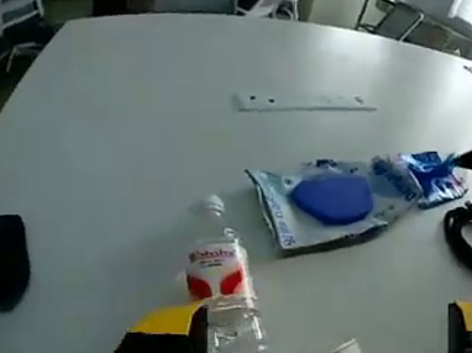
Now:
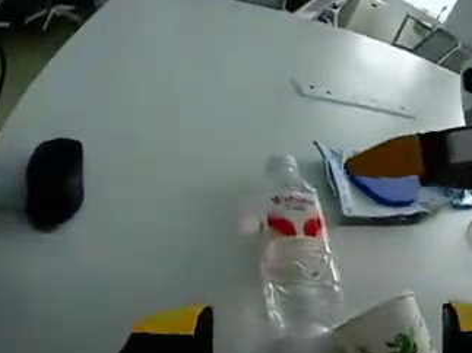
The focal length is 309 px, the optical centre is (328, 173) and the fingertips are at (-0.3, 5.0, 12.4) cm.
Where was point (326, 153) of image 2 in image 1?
[260, 179]
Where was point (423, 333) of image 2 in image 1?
out of view
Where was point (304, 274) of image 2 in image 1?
[228, 335]
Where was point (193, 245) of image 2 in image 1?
[132, 305]
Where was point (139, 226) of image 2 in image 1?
[83, 292]
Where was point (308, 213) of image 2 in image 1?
[226, 267]
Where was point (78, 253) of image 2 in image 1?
[35, 326]
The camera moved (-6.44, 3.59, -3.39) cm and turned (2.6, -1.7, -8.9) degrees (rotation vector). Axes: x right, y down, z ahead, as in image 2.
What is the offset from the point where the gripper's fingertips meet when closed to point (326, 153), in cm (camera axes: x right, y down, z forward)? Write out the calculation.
Match in image 1: (260, 179)
Lens distortion: small
Without the rotation = (260, 179) rotated by (-2.6, 1.7, 8.9) degrees = (268, 183)
Parallax in x = 268 - 326 = -58 px
Pixels from centre = 268 - 328 = -60 px
Depth = (focal length * move right - pixels from centre * move ahead) / parallax = (309 * (-6.44) - (-60) * (-3.39)) / (-58) = (-1989.96 - 203.4) / (-58) = -2193.36 / (-58) = 37.8 cm
Right of the camera = (x - centre x) * depth / focal length = (326 - 328) * 37.8 / 309 = -0.2 cm
Down from the camera = (y - centre y) * depth / focal length = (153 - 173) * 37.8 / 309 = -2.4 cm
From the fingertips = (right, down, depth) - fingertips = (-0.2, -2.4, 37.8) - (-0.3, 5.0, 12.4) = (0.1, -7.4, 25.4) cm
Between the fingers? no
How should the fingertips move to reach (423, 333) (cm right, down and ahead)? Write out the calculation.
Match in image 1: out of view, so can't triangulate
Depth by eye ≈ 19.7 cm
Right of the camera ≈ 6.9 cm
Down from the camera ≈ 11.8 cm
From the fingertips = (right, down, depth) - fingertips = (6.9, 11.8, 19.7) - (-0.3, 5.0, 12.4) = (7.2, 6.8, 7.3) cm
Between the fingers? no
